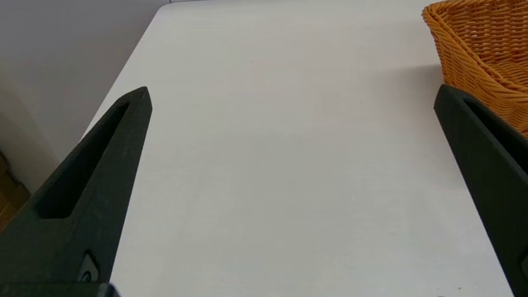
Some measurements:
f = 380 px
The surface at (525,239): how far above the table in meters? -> 0.21m
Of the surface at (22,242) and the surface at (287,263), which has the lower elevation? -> the surface at (287,263)
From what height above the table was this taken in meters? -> 0.29m
